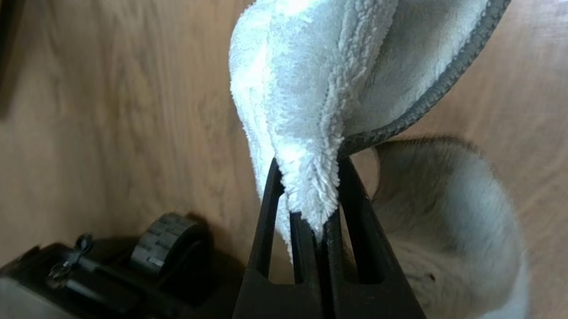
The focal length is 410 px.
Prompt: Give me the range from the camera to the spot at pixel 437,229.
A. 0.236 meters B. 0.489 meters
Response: B

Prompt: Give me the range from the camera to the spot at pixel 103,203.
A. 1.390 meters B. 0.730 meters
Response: B

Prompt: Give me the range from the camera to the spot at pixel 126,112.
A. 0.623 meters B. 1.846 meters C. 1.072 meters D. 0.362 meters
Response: A

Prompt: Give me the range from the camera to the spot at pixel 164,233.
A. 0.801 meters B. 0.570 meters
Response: B

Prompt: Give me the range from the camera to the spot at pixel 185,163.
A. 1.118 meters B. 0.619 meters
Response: B

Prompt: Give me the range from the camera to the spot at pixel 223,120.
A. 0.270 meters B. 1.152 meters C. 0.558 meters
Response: C

